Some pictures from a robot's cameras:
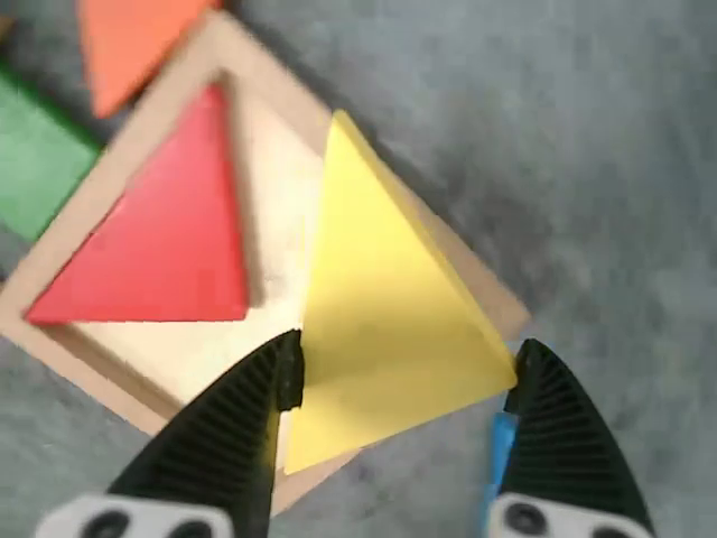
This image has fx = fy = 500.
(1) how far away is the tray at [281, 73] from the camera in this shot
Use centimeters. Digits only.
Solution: 13.1
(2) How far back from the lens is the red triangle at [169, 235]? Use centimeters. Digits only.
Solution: 14.6
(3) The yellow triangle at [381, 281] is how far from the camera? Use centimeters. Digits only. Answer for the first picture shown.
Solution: 11.1
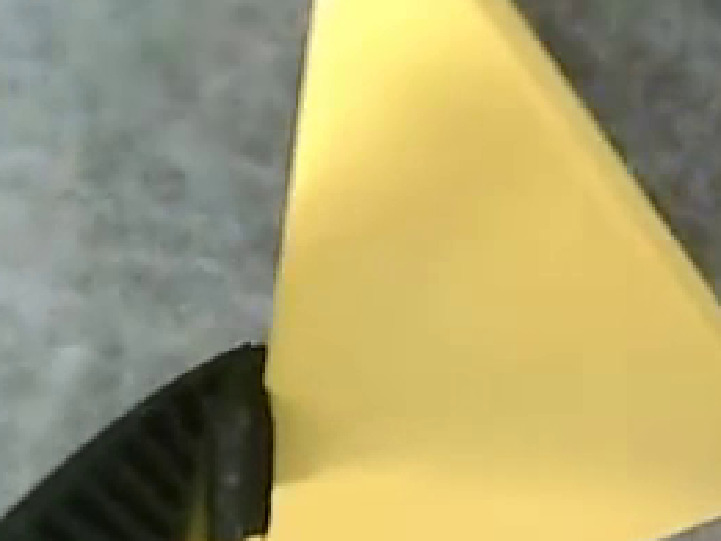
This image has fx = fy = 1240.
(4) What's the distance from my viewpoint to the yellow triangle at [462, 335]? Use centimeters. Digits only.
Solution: 11.4
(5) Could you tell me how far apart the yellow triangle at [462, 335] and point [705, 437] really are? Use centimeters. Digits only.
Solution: 2.5
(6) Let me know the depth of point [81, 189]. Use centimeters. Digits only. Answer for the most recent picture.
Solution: 12.8
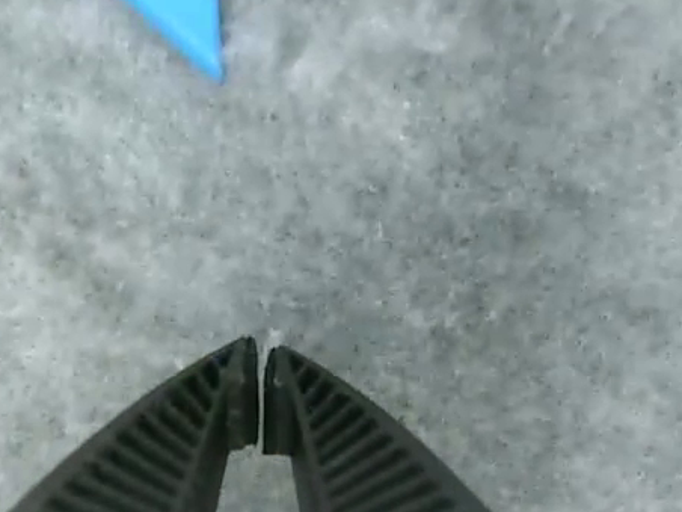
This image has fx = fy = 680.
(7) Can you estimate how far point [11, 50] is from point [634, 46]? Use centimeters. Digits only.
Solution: 13.8
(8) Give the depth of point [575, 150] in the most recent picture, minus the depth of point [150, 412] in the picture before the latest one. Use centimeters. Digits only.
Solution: 4.5
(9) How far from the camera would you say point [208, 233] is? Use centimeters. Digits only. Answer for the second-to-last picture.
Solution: 12.9
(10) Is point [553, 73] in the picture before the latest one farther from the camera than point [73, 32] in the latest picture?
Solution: nope
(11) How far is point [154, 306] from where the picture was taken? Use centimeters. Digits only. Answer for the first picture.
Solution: 15.4
